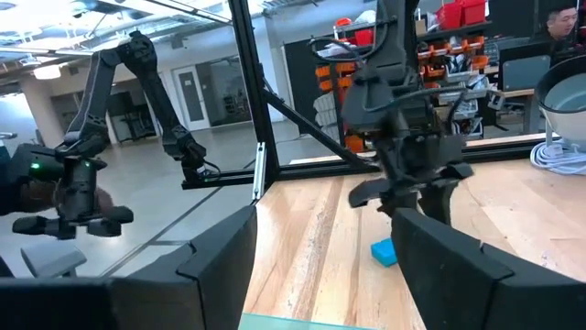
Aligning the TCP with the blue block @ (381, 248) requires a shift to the right.
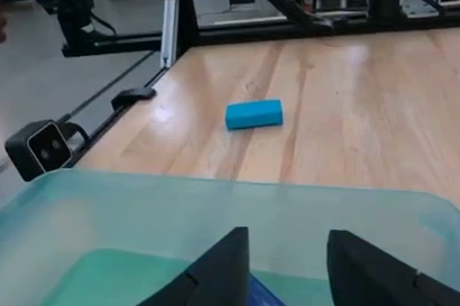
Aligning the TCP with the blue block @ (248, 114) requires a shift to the left.
